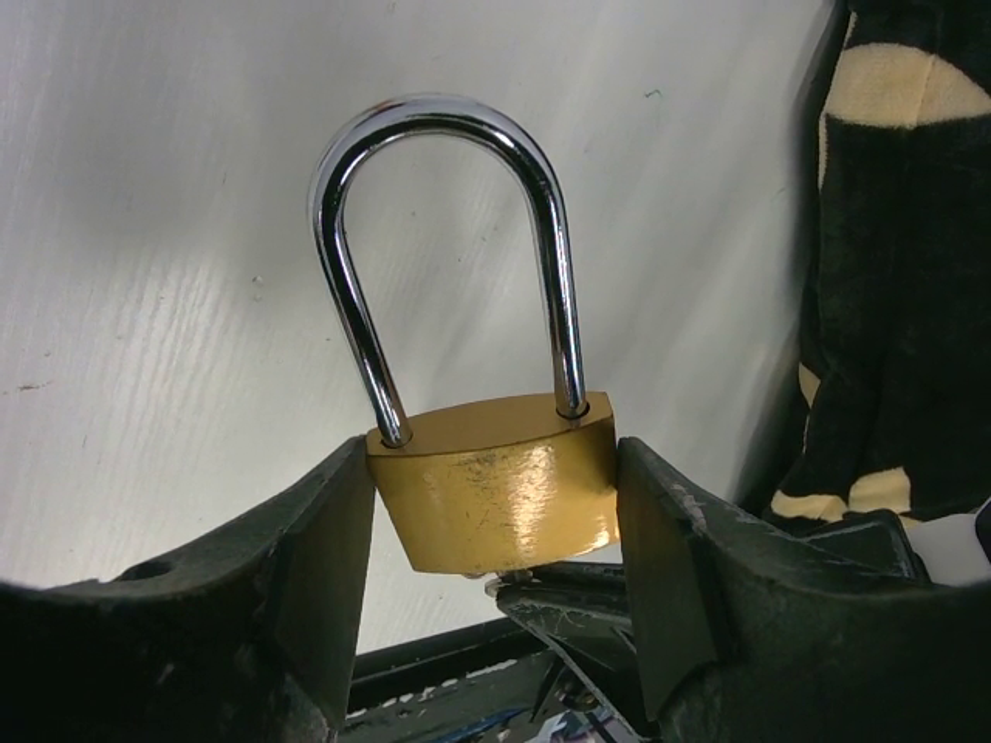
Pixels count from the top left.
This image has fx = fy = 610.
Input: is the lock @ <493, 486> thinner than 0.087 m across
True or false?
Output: true
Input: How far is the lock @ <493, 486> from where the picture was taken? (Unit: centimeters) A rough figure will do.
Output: Estimated at 13 cm.
